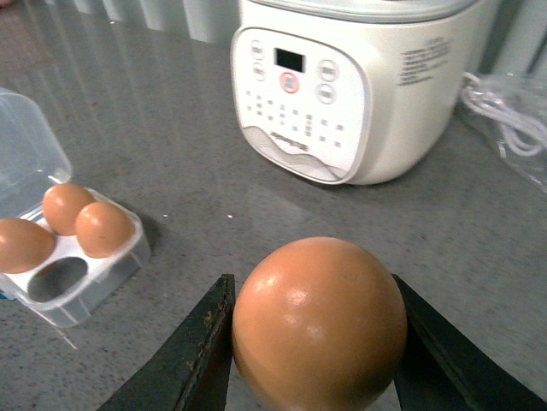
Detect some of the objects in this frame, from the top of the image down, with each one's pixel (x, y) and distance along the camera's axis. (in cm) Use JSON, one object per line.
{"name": "white rice cooker", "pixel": [328, 92], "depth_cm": 26.8}
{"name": "white power cord", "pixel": [487, 104], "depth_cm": 41.7}
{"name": "clear plastic bag", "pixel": [511, 110], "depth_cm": 39.6}

